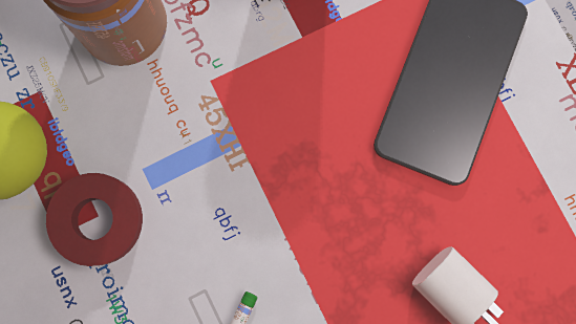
Operator: Could you estimate how far the phone @ (450,81) is from the camera?
1. 0.355 meters
2. 0.558 meters
Robot: 2
Operator: the depth at point (71,277)?
1. 0.866 meters
2. 2.252 meters
3. 1.397 meters
4. 0.537 meters
Robot: 4
Operator: What's the z-distance of point (69,8) from the camera?
1. 0.206 meters
2. 0.099 meters
3. 0.428 meters
Robot: 3
Operator: Could you tell me how far apart the phone @ (450,81) and point (71,277) really are?
1. 0.337 meters
2. 0.583 meters
Robot: 1
Operator: Using depth, how far is point (60,34) from point (469,206)?
1. 1.097 meters
2. 0.627 meters
3. 0.359 meters
Robot: 3
